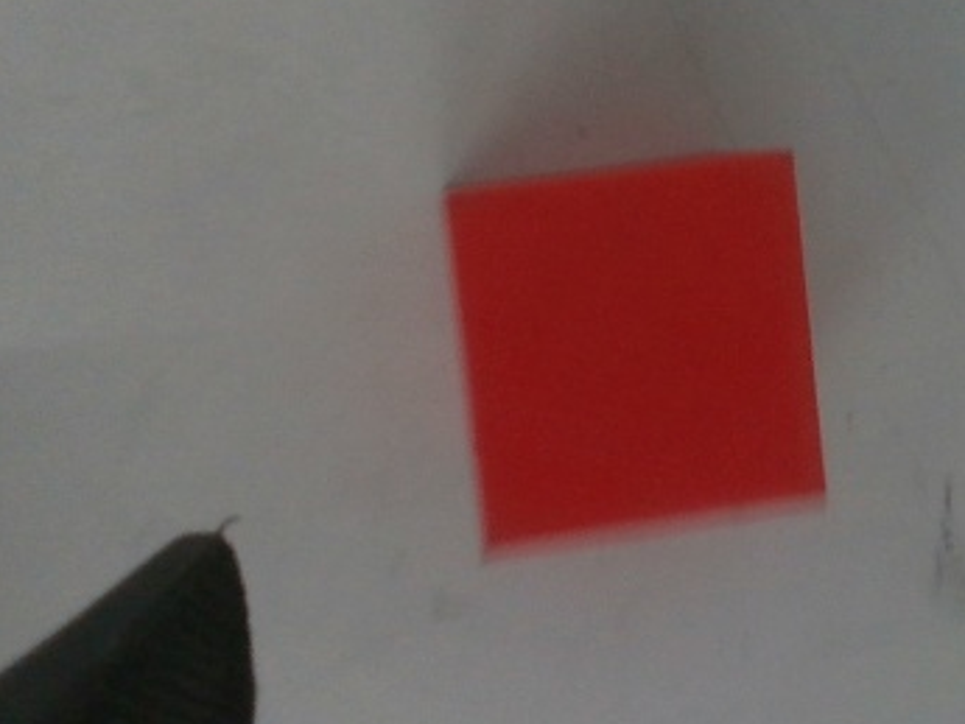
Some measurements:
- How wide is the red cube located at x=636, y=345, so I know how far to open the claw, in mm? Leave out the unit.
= 50
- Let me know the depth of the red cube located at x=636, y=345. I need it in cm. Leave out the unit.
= 17.9
